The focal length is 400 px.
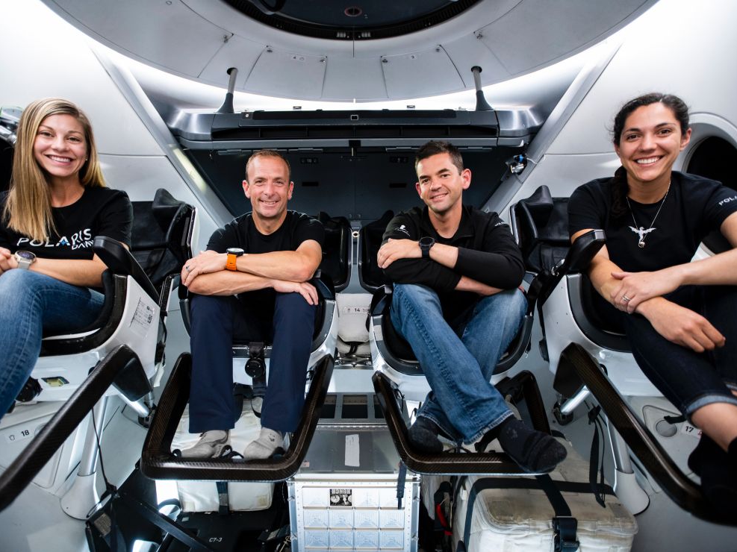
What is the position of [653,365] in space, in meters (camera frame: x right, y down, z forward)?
(0.91, 0.29, 1.32)

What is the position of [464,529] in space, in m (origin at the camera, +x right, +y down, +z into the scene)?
(0.39, 1.05, 1.67)

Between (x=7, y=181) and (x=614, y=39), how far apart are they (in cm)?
386

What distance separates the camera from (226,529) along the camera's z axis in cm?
191

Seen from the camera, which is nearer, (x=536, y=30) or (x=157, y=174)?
(x=536, y=30)

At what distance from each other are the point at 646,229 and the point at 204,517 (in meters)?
2.39

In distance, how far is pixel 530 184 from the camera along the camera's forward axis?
317cm

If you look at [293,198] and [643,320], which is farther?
[293,198]

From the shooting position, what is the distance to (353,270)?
3.15 meters

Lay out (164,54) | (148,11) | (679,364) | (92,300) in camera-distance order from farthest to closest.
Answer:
(164,54) > (148,11) > (92,300) > (679,364)

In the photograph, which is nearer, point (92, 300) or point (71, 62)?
point (92, 300)

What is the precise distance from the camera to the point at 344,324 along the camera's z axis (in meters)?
2.45

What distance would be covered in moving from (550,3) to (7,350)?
2869mm

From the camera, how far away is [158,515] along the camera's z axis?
1.68m

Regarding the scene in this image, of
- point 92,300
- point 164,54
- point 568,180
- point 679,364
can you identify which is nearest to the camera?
point 679,364

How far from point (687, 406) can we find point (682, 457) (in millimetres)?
876

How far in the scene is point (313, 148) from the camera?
2953 millimetres

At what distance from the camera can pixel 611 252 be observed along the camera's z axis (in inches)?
65.4

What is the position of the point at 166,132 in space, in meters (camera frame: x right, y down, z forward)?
(-1.51, -1.07, 2.92)

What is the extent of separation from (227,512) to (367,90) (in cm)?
299

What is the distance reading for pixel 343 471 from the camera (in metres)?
1.67

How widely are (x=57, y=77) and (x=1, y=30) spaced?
336mm

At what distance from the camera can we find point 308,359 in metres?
1.63
